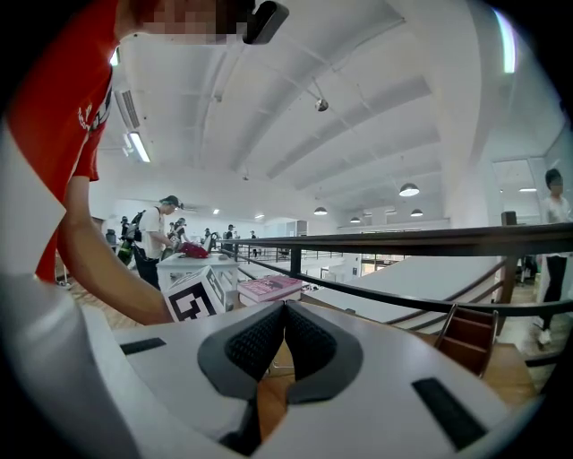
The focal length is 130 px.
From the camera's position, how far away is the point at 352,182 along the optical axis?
193.65 inches

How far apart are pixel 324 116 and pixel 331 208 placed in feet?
15.753

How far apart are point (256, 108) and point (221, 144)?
1458mm

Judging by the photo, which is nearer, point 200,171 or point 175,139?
point 175,139

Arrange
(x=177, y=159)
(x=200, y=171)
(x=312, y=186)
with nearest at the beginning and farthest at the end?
(x=177, y=159)
(x=200, y=171)
(x=312, y=186)

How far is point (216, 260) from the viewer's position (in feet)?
4.652

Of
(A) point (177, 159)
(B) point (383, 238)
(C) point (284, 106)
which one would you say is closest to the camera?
(B) point (383, 238)

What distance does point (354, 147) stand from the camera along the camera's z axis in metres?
3.238

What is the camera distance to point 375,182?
4.493 m

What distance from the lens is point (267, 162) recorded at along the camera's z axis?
4218 millimetres

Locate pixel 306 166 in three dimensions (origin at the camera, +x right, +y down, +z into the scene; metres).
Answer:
(0.673, -2.169, 4.341)

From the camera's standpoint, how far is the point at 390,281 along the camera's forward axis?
130.9cm

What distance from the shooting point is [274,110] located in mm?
2244

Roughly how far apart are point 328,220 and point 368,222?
6.981 ft

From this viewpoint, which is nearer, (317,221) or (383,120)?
(383,120)

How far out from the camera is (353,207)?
6.626m

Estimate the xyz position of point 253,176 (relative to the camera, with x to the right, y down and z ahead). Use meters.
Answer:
(-1.230, -1.993, 4.751)

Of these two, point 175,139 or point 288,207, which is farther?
point 288,207

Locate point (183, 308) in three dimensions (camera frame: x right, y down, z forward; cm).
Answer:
(-21.6, 16.4, 21.6)

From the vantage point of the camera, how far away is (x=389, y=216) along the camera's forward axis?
18.708 feet

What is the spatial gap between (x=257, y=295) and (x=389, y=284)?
1.604 metres

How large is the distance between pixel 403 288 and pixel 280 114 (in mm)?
3414

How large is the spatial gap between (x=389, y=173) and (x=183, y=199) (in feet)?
23.010
